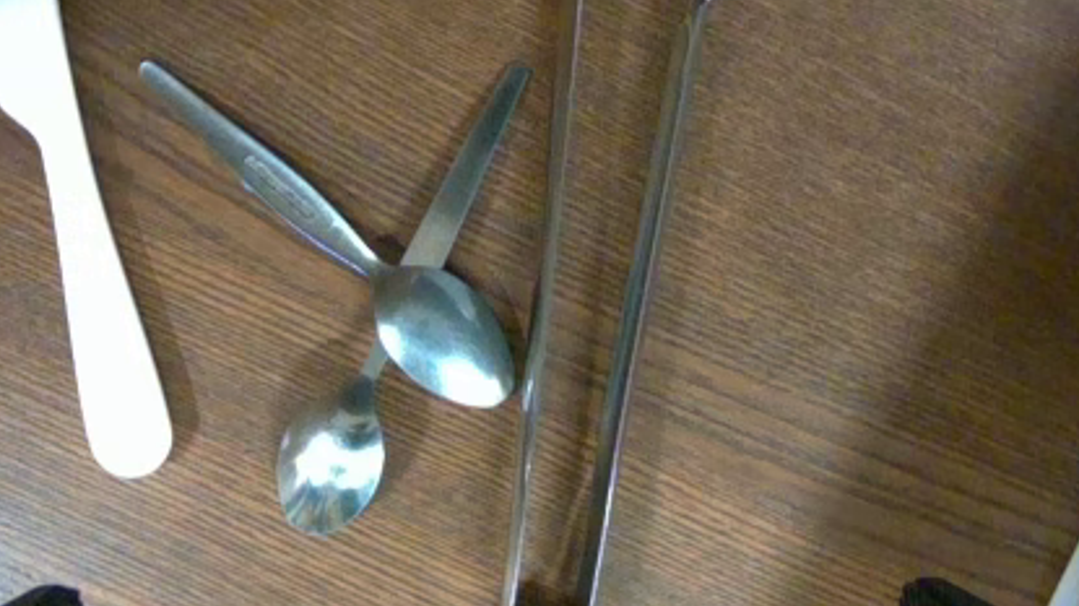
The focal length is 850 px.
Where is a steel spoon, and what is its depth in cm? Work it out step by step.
Position in the image: (438, 326)
Endpoints: (226, 117), (506, 397)
Span in pixels = sqrt((506 - 226)^2 + (397 - 117)^2) = 396 px
Real span: about 10.7 cm
Distance from the camera = focal length * real span / span in pixels = 850 * 10.7 / 396 = 23.0 cm
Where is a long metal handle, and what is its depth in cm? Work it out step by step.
Position in the image: (271, 180)
Endpoints: (141, 66), (375, 269)
Span in pixels = sqrt((375 - 141)^2 + (269 - 66)^2) = 310 px
Real span: about 8.5 cm
Distance from the camera = focal length * real span / span in pixels = 850 * 8.5 / 310 = 23.3 cm
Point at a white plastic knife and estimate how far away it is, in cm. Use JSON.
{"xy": [29, 76], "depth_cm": 22.6}
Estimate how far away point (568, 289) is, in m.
0.232
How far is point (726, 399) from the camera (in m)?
0.233
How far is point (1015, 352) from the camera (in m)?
0.236
